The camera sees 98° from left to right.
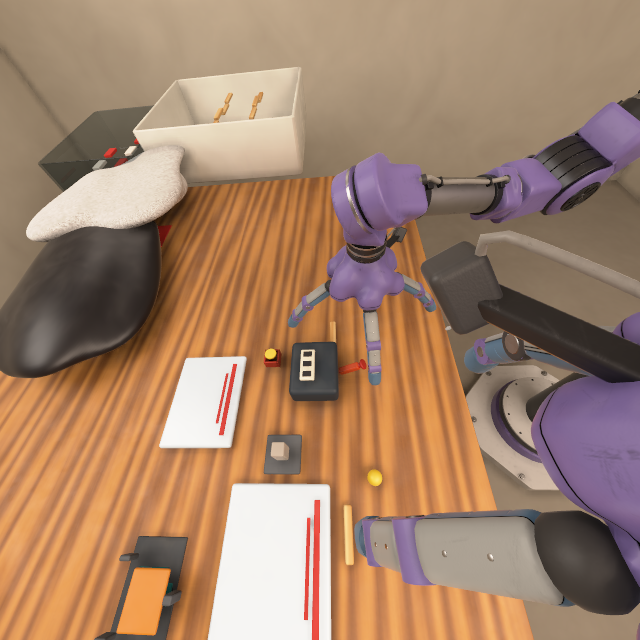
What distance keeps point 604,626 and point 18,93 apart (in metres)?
3.548

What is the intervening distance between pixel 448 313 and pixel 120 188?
3.630 ft

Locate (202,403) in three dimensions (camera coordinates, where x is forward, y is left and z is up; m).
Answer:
(0.599, 0.253, -0.180)

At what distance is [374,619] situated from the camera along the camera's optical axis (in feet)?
1.334

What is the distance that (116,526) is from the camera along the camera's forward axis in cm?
49.8

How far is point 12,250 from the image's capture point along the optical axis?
5.058 feet

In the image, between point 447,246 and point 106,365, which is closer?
point 106,365

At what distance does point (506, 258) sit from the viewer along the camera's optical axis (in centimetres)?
175.5

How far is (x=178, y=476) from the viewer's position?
53.4 centimetres

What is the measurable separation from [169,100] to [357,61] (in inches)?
41.46

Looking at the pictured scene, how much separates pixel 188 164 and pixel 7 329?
2.567ft

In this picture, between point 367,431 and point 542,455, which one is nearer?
point 542,455

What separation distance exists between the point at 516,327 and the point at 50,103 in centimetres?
274.8

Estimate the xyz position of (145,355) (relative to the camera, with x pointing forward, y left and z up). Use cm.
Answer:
(69.3, 43.5, -8.8)

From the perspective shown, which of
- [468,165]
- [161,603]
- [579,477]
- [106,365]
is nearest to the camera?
[579,477]

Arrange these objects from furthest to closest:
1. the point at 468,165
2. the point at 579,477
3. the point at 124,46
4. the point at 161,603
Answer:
the point at 468,165, the point at 124,46, the point at 161,603, the point at 579,477

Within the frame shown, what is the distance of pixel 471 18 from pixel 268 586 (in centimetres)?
233.2

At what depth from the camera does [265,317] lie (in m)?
0.727

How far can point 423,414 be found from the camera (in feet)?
1.836

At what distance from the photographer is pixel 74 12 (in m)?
1.409

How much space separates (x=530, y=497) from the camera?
1.073m

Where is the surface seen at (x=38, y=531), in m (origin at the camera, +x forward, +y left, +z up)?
(0.503, 0.509, -0.383)

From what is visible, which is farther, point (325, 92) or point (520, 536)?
point (325, 92)
